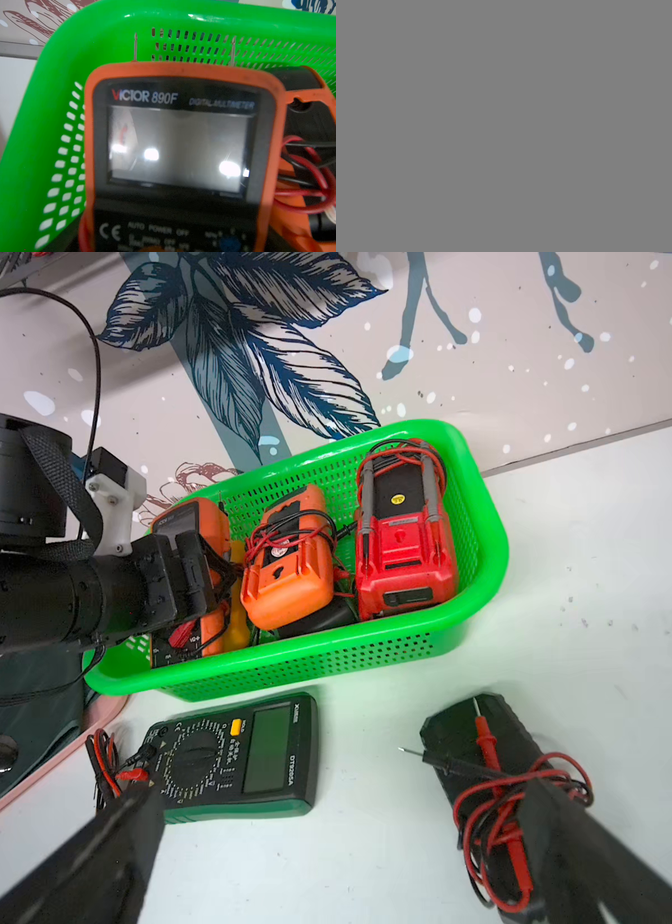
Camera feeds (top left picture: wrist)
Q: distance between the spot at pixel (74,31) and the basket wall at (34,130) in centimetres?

Close to 6.5 cm.

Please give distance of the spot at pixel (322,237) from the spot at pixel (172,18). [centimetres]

Looks like 16.6 cm.

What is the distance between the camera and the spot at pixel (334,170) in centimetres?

About 8.9 cm.

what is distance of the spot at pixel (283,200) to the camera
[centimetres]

Estimated at 8.6 cm.

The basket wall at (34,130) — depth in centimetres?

That's 7.9 cm.

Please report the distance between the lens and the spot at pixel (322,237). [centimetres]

Its depth is about 8.4 cm.

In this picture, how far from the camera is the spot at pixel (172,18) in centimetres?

I'd say 10.7 cm.

